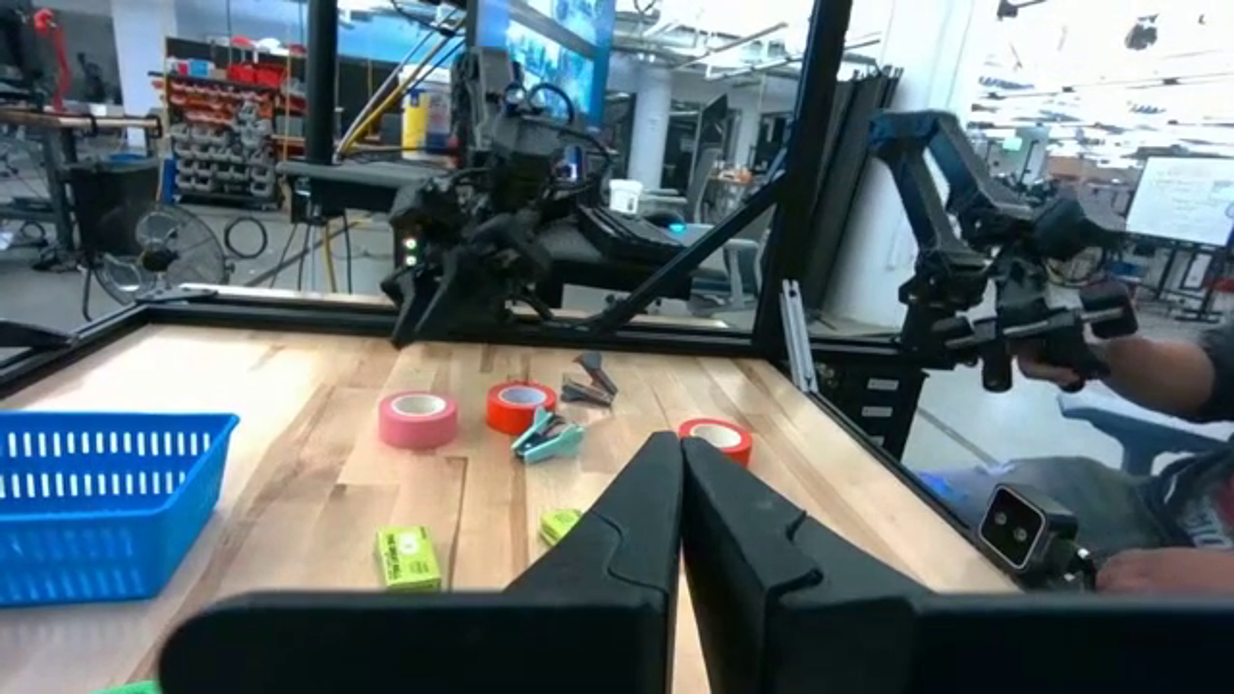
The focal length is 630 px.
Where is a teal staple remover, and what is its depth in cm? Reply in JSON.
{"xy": [550, 440], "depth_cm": 51.3}
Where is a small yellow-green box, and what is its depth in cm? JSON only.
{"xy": [405, 542], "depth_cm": 36.4}
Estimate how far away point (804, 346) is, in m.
0.754
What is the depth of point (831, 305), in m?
3.586
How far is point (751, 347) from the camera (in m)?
0.818
